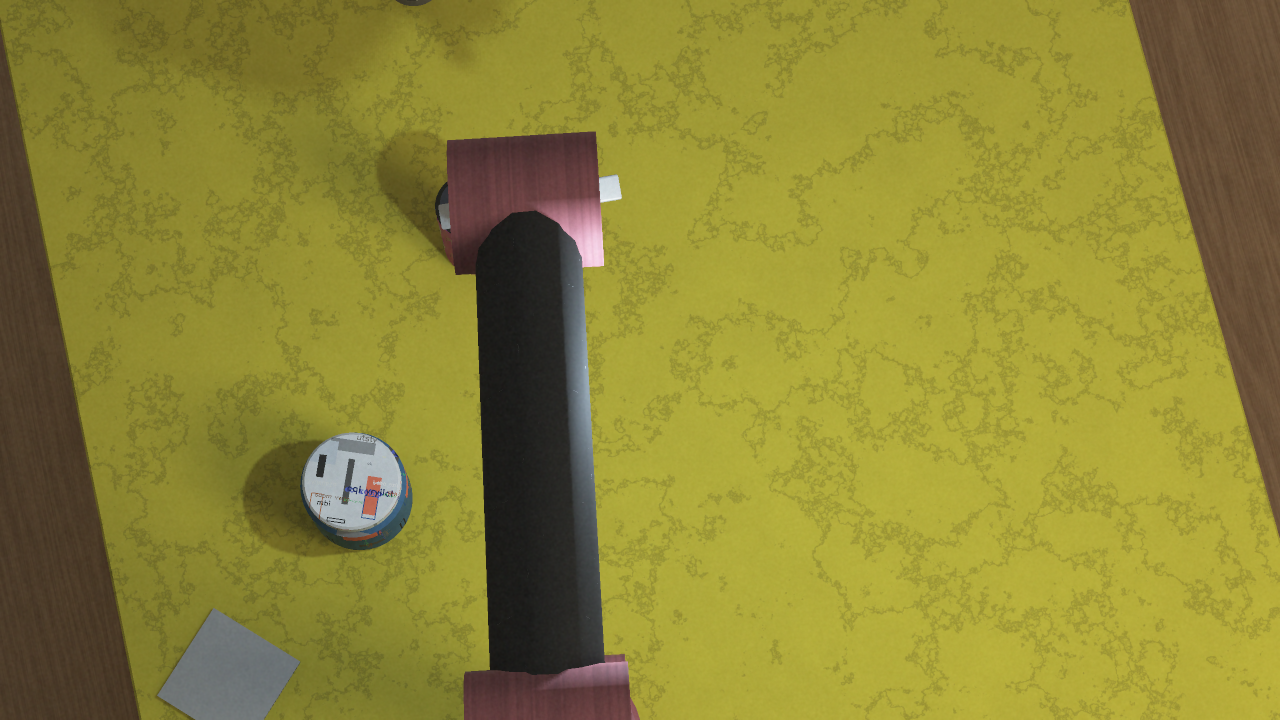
the tile at (x=228, y=673) depth (from camera): 8.4 feet
the jar at (x=356, y=491) depth (from camera): 8.2 feet
est. distance the jar at (x=356, y=491) to the tile at (x=228, y=673): 0.6 feet
the jar at (x=356, y=491) breadth: 0.3 feet
